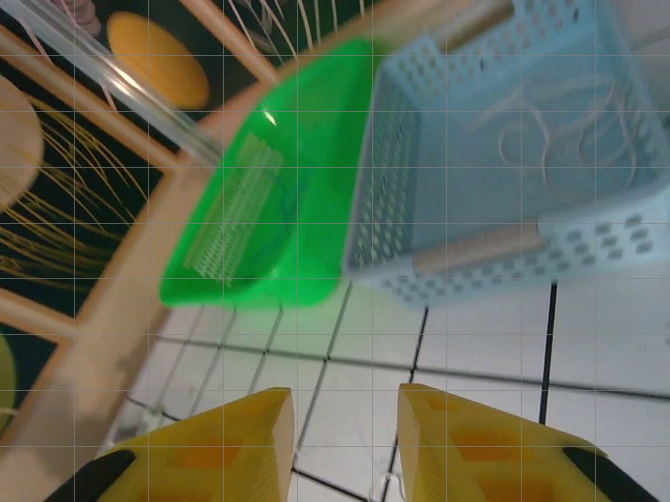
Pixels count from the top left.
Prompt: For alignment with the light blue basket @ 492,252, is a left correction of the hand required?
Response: No.

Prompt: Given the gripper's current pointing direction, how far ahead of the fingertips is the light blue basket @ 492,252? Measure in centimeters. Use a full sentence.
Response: Along the gripper's pointing direction, the light blue basket @ 492,252 lies ahead of the fingertips by 15.0 cm.

